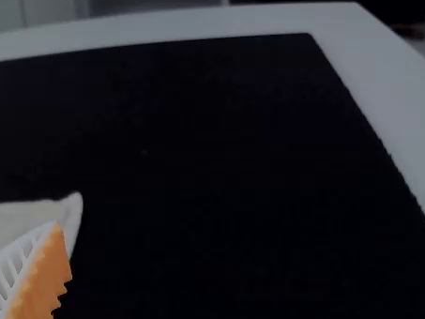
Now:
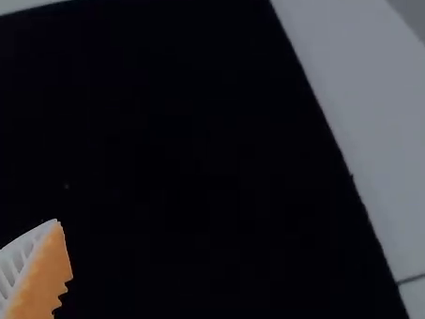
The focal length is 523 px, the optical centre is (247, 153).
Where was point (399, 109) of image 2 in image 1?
out of view
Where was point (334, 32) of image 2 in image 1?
[376, 73]
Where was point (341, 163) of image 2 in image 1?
[380, 148]
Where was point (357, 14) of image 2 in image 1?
[397, 63]
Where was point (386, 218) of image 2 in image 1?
[419, 187]
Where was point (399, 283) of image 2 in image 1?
out of view
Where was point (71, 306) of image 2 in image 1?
[138, 229]
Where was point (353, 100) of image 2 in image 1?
[391, 115]
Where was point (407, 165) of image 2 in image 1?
out of view
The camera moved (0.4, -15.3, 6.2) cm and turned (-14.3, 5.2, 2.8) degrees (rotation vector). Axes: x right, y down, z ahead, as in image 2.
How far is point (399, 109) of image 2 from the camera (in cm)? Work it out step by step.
In image 1: out of view, so can't triangulate
Depth by eye ≈ 53.8 cm
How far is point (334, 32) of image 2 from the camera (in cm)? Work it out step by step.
In image 1: (376, 73)
Lens distortion: too large to triangulate
Depth by eye ≈ 64.6 cm
